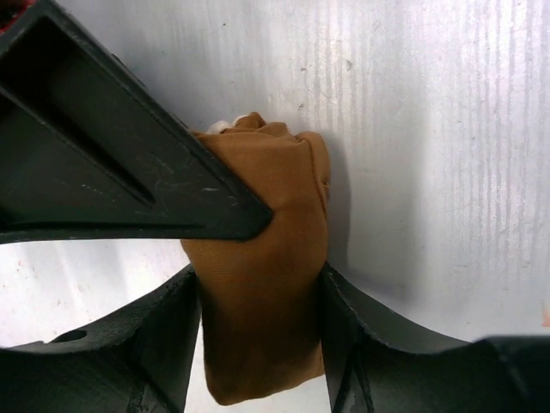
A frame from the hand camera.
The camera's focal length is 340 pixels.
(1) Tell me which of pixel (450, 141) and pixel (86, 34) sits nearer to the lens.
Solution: pixel (86, 34)
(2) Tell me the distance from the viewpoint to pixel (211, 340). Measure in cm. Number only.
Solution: 12.4
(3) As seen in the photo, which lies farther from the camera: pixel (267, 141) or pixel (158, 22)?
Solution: pixel (158, 22)
